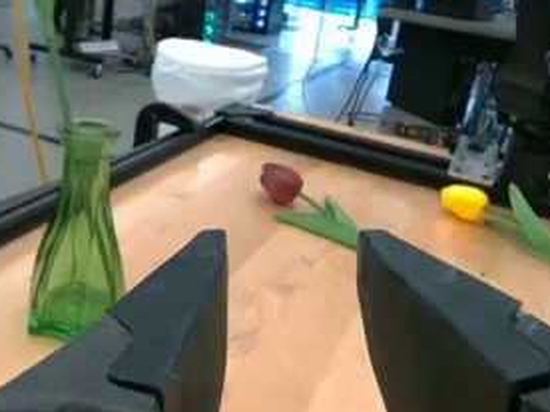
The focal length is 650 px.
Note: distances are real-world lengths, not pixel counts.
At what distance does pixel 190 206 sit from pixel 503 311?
53.3 centimetres

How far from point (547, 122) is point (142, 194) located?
1.413 ft

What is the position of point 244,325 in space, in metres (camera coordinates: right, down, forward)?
(-0.021, 0.079, 0.435)

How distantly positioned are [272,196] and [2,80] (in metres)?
4.076

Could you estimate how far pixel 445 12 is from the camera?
128.7 centimetres

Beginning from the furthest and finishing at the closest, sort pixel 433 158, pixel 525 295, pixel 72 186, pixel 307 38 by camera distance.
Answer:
pixel 307 38 > pixel 433 158 > pixel 525 295 > pixel 72 186

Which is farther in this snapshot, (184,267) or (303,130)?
(303,130)

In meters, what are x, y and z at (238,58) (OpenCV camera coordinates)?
(-0.159, -0.623, 2.688)

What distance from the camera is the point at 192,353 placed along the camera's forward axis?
7.1cm

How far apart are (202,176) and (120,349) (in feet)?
2.014

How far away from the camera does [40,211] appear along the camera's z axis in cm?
51.4

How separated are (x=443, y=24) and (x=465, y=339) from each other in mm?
1266

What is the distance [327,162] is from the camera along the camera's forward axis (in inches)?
31.00

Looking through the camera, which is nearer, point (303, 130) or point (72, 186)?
point (72, 186)

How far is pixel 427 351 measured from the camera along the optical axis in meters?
0.080

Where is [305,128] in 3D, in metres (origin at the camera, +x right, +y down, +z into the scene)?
(0.039, -0.103, 0.847)

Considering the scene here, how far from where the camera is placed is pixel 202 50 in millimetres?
2710

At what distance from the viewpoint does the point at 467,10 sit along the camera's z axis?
1278 mm

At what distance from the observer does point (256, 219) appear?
0.596 m

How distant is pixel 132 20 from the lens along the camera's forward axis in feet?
17.810

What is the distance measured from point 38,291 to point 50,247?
0.092 feet

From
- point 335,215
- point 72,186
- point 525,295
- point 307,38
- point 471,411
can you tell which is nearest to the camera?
point 471,411

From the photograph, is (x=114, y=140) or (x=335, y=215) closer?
(x=114, y=140)
